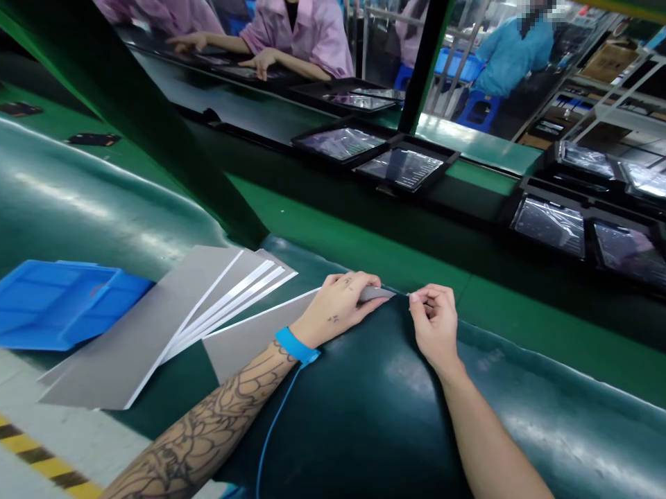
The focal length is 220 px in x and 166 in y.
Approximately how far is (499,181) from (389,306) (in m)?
0.627

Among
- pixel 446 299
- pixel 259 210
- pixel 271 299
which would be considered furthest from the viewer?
pixel 259 210

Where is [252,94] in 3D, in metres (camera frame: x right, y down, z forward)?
(-0.273, -0.737, 0.870)

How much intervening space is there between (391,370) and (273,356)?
0.179 m

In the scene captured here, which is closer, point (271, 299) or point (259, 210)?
point (271, 299)

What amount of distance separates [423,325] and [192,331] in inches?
13.46

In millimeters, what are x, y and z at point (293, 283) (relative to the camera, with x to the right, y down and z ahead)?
(-66, 83, 425)

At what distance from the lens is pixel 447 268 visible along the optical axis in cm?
41.5

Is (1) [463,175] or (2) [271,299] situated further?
(1) [463,175]

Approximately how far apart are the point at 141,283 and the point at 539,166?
1.093 m

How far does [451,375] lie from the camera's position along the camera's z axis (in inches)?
10.32

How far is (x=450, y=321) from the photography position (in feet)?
0.916

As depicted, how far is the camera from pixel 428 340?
11.06 inches

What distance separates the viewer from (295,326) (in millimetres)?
320

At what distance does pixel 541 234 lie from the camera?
0.392 m

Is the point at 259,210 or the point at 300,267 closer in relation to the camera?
the point at 300,267

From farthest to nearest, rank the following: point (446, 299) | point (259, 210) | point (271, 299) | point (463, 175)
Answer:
point (463, 175)
point (259, 210)
point (271, 299)
point (446, 299)

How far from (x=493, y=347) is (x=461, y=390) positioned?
0.387 ft

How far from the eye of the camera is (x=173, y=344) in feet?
1.247

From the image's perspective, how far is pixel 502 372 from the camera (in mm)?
298

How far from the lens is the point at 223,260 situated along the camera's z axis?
0.451m

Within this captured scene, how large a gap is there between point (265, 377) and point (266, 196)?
0.462 metres

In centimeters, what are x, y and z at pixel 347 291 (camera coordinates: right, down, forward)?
(2.2, 7.7, 30.6)
